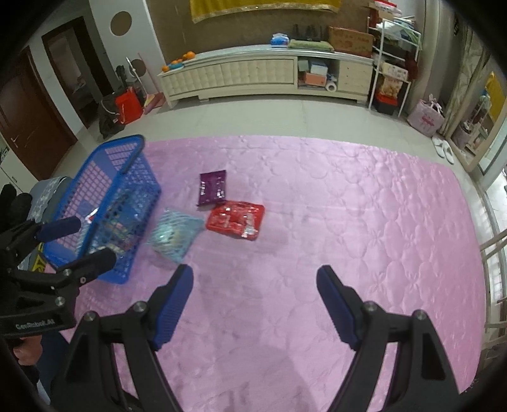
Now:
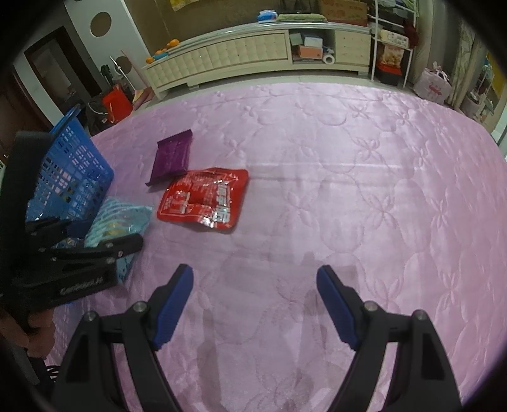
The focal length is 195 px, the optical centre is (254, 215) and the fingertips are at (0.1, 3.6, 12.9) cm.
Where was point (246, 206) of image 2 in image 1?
[263, 227]
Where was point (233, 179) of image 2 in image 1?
[255, 210]
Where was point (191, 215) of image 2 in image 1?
[231, 229]
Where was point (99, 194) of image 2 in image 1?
[153, 204]
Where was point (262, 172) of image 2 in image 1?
[272, 207]
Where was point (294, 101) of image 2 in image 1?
[295, 156]
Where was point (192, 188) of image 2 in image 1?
[231, 213]
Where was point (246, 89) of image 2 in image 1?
[262, 139]
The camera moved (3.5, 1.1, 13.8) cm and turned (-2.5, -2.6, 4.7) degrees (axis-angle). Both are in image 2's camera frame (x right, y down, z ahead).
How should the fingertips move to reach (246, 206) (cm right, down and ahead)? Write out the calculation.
In image 1: (263, 227)
Lens distortion: small
Without the rotation = (263, 227) rotated by (2.5, 2.6, -4.7) degrees = (272, 217)
Disparity in x = 272 - 246 = 26 px
Pixels from centre = 272 - 254 = 18 px
Depth = (focal length · move right - pixels from centre · move ahead) / disparity = (195 · 3.5 - 18 · 13.8) / 26 = (682.5 - 248.4) / 26 = 434.1 / 26 = 16.7 cm
Right of the camera = (x - centre x) · depth / focal length = (246 - 254) · 16.7 / 195 = -0.7 cm
Down from the camera = (y - centre y) · depth / focal length = (206 - 215) · 16.7 / 195 = -0.8 cm
Offset = (right, down, depth) - fingertips = (-0.7, -0.8, 16.7) - (0.1, 3.6, 12.9) = (-0.8, -4.4, 3.8) cm
Between the fingers? no
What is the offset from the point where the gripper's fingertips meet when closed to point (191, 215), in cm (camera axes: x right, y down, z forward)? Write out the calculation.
In image 1: (231, 229)
Lens distortion: small
Without the rotation = (231, 229) rotated by (2.5, 2.6, -4.7) degrees = (241, 222)
Disparity in x = 241 - 191 = 50 px
Pixels from centre = 241 - 254 = -13 px
Depth = (focal length · move right - pixels from centre · move ahead) / disparity = (195 · 3.5 - (-13) · 13.8) / 50 = (682.5 - (-179.4)) / 50 = 861.9 / 50 = 17.2 cm
Right of the camera ≈ -5.8 cm
Down from the camera ≈ 0.0 cm
Offset = (right, down, depth) - fingertips = (-5.8, 0.0, 17.2) - (0.1, 3.6, 12.9) = (-5.9, -3.6, 4.3) cm
Between the fingers? no
